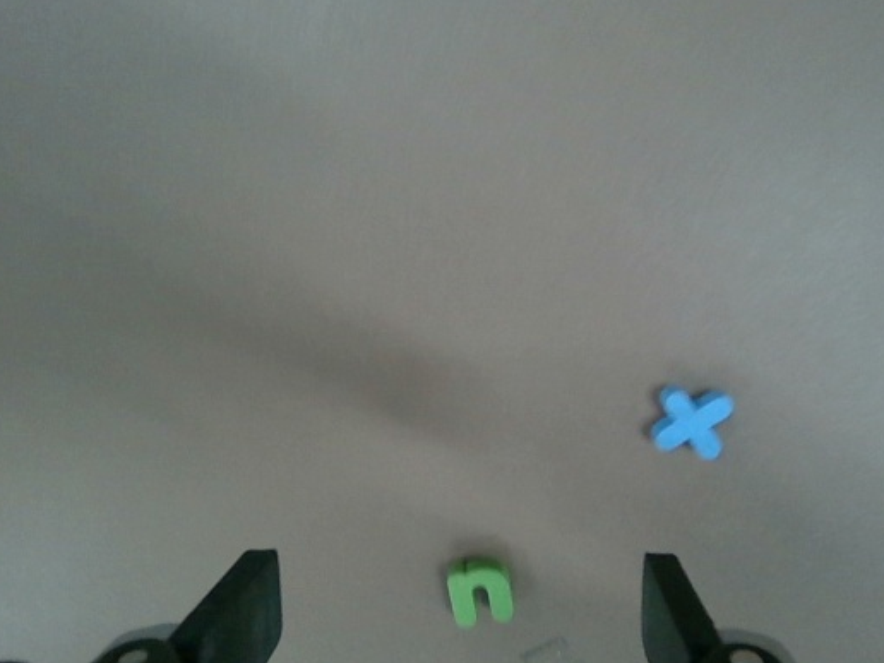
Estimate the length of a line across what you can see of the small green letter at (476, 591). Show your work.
Physical span ≈ 2.4 cm
Edges: (449, 596), (510, 586)
Apparent span = √((510 − 449)² + (596 − 586)²) = 62 px
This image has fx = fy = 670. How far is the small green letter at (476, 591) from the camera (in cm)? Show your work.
Depth = focal length × physical span ÷ apparent span = 670 × 2.4 ÷ 62 = 25.9 cm
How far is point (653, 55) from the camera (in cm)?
21.4
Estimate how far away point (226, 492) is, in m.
0.25
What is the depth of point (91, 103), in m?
0.21
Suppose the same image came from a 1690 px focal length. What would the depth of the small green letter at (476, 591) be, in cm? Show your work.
Depth = focal length × physical span ÷ apparent span = 1690 × 2.4 ÷ 62 = 65.4 cm
